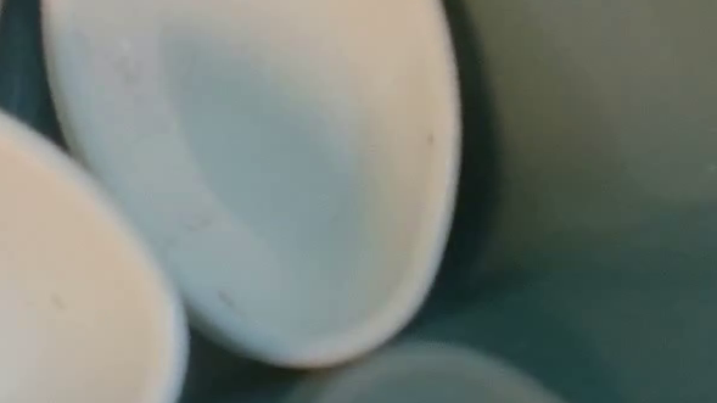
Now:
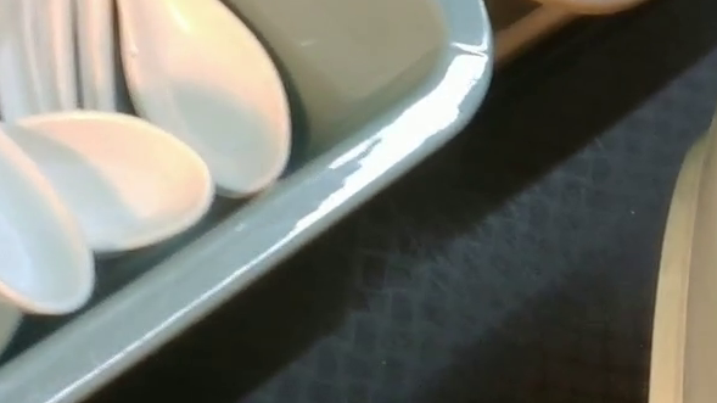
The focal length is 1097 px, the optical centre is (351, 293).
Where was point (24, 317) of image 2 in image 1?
out of view
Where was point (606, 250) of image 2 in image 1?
out of view
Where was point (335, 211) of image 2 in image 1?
out of view
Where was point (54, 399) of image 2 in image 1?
out of view
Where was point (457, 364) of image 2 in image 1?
out of view
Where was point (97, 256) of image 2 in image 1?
out of view
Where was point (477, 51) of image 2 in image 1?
out of view
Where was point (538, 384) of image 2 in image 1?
out of view
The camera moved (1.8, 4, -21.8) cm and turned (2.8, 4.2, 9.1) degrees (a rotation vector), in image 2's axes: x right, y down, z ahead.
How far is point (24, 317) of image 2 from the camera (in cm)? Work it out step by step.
Same point in image 1: out of view, so can't triangulate
Depth: about 29.0 cm
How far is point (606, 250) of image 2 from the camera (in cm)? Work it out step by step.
Same point in image 1: out of view, so can't triangulate
Depth: about 36.1 cm
